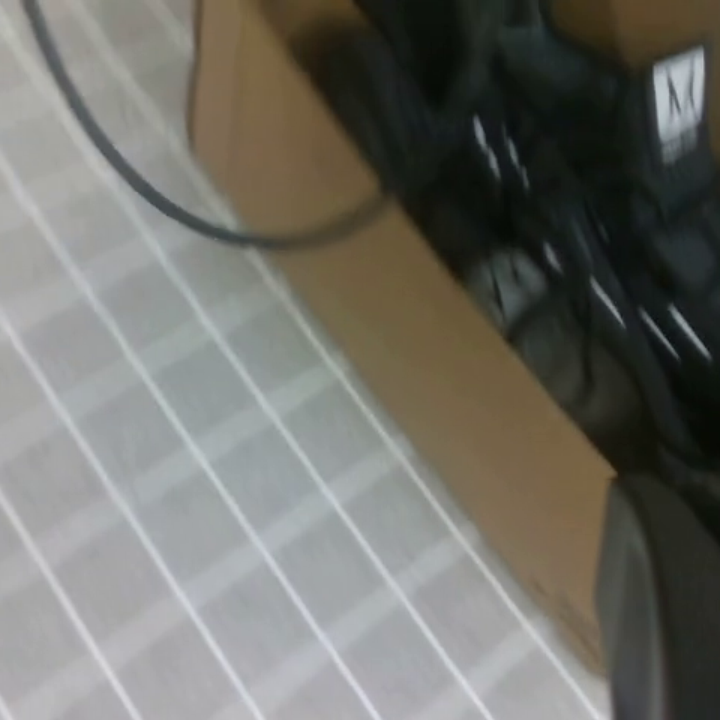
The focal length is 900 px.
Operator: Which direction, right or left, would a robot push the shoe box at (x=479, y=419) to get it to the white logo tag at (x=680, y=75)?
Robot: right
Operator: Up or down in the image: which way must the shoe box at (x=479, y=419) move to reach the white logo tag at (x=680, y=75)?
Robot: up
